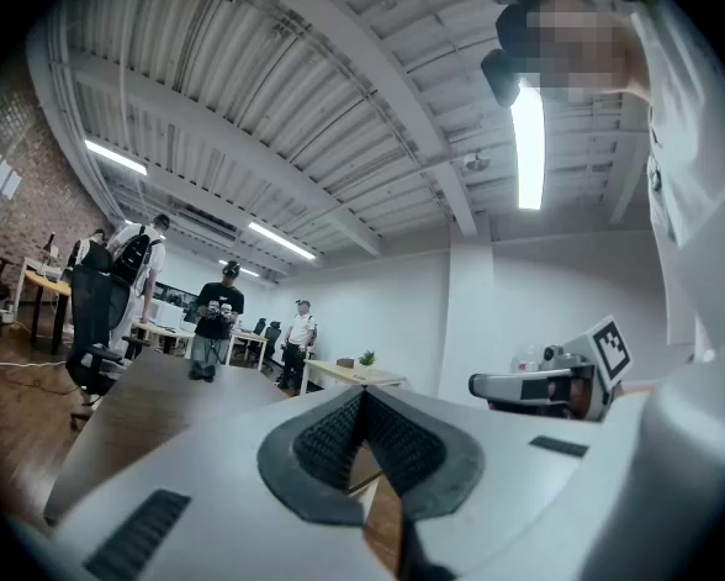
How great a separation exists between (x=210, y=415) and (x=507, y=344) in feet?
8.357

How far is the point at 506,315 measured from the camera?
1866mm

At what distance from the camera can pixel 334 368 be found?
7.224 ft

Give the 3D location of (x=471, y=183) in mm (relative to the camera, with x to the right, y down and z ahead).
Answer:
(1264, -1244, 1808)

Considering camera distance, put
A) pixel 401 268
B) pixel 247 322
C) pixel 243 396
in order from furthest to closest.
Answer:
1. pixel 247 322
2. pixel 401 268
3. pixel 243 396

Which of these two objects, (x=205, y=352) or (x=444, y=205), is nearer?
(x=205, y=352)

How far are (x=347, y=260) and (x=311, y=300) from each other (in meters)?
1.257

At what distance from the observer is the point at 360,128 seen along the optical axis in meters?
1.479

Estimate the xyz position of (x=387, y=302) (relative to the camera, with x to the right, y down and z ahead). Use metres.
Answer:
(0.403, 0.197, 2.946)

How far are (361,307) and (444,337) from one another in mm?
1480

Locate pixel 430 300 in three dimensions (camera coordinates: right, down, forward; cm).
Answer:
(95.9, 13.9, 252.5)

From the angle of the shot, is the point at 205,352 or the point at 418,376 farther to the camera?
the point at 418,376

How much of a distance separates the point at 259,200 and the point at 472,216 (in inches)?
125.77

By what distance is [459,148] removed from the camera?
57.50 inches

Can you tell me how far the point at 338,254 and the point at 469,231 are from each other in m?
2.664

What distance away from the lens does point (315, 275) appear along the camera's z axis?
4.338 meters

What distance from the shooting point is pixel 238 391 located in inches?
29.48

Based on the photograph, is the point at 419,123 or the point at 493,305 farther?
the point at 493,305

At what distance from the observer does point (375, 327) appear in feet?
9.721

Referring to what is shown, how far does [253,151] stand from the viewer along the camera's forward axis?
1.612 m

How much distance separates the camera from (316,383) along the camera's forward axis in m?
3.396

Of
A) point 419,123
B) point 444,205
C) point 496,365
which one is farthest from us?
point 444,205

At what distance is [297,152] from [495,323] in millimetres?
3061
